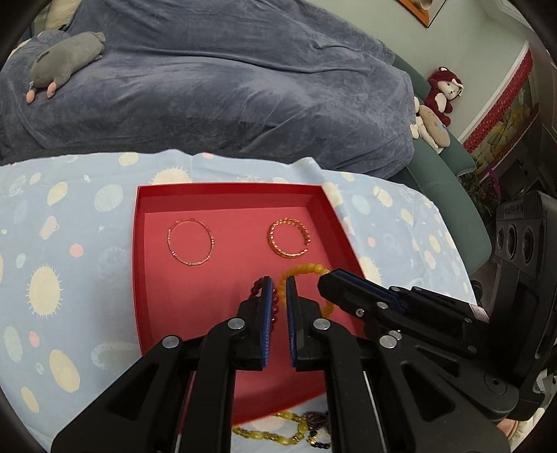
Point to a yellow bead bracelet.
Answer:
(306,270)

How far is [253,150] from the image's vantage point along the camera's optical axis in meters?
0.803

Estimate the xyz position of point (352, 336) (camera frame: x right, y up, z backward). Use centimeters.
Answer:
(2.8, -4.1, -7.0)

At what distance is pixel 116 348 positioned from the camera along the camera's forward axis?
0.139 meters

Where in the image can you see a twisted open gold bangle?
[289,238]

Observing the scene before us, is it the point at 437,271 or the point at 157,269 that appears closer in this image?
the point at 157,269

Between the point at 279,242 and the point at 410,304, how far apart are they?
18.8cm

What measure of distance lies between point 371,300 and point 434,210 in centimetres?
64.4

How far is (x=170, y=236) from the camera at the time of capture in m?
0.227

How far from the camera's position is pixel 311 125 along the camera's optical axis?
2.553 ft

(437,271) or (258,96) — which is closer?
(437,271)

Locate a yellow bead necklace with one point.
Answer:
[272,432]

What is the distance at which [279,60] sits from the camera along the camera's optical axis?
83.8 centimetres

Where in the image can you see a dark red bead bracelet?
(256,288)

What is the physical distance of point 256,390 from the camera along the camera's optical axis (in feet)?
0.557

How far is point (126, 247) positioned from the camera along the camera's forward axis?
7.82 inches

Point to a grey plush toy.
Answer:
(66,59)

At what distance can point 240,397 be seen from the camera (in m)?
0.159

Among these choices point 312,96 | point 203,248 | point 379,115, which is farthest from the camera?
point 379,115

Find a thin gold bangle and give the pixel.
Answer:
[190, 241]

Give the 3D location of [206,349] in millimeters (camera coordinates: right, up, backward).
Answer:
(-26, -43, -64)

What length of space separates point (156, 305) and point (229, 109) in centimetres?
66.4

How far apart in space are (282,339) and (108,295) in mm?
195
